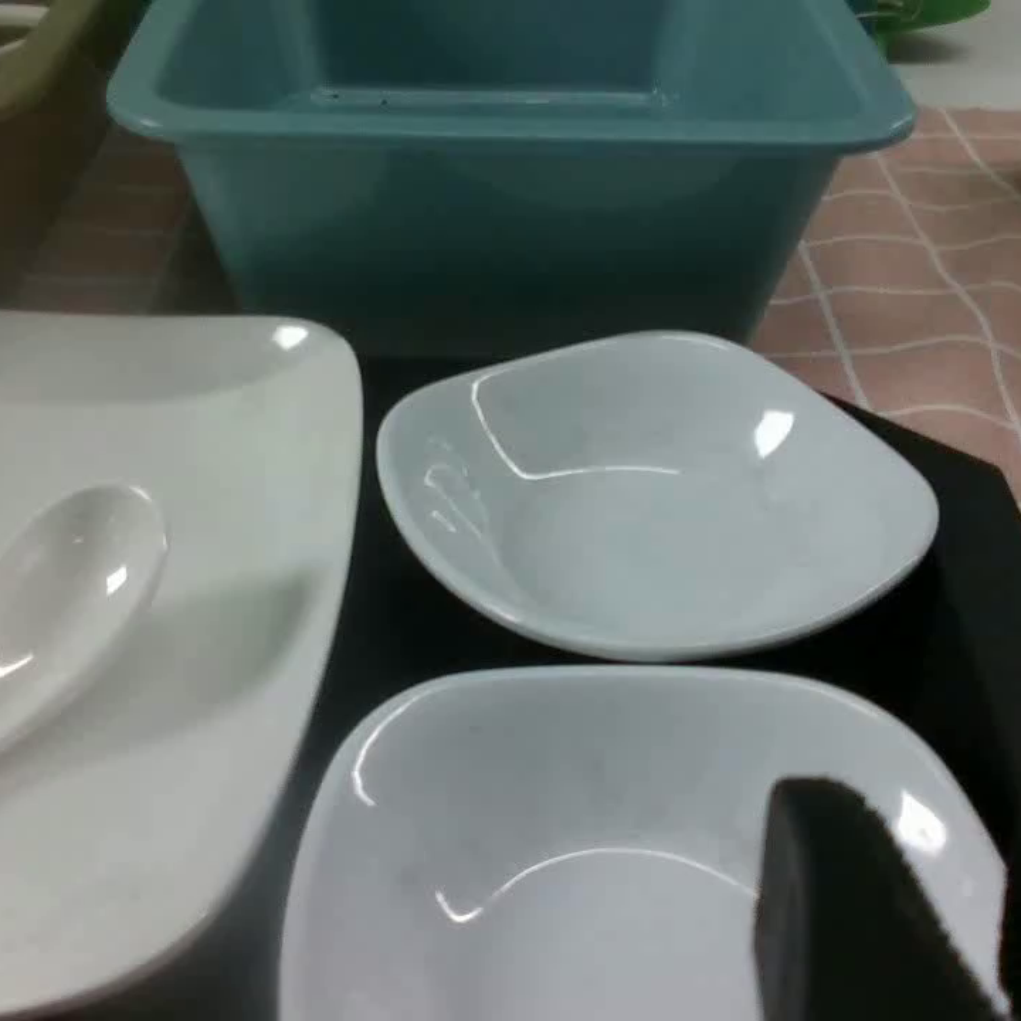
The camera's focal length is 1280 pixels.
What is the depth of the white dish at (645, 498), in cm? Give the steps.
Actual size: about 13.4 cm
Edge pixels: (408, 544), (893, 453)
Apparent size = sqrt((893 - 408)^2 + (544 - 453)^2) = 493 px
Distance = focal length * actual size / apparent size = 1280 * 13.4 / 493 = 34.8 cm
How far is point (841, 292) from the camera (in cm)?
48.6
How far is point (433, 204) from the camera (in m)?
0.385
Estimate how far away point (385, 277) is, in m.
0.411
